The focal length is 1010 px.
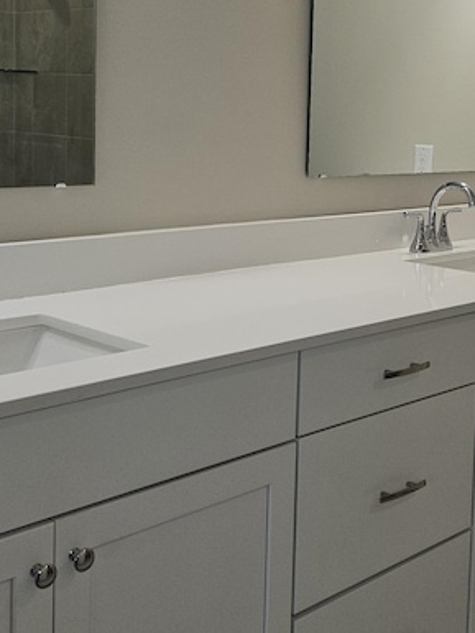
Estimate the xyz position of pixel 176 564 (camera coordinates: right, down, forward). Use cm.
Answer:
(-8, 33, 139)

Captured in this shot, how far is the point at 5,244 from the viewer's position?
1725 mm

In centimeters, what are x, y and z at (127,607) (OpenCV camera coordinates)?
(-14, 37, 134)

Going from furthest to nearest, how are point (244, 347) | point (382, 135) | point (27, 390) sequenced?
point (382, 135) > point (244, 347) > point (27, 390)

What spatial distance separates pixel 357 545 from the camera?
166 centimetres

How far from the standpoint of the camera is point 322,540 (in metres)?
1.60

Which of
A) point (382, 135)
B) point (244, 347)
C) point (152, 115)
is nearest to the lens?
point (244, 347)

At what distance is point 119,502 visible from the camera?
1.30m

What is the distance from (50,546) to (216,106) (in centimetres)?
106

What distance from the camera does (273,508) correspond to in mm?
1505

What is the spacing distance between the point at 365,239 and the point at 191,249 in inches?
20.9

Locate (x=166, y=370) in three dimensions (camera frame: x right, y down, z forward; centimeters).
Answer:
(-9, 7, 131)

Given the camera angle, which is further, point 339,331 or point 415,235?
point 415,235

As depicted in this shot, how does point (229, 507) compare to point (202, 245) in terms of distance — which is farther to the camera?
point (202, 245)

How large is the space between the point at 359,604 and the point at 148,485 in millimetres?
530

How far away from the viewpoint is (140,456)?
1.32 meters

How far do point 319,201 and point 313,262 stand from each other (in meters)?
0.16

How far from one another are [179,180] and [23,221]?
351 millimetres

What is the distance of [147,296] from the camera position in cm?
179

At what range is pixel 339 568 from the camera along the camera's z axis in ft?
5.38

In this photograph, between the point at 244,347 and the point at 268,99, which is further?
the point at 268,99

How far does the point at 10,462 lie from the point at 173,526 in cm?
28

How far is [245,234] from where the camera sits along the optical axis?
6.83 ft
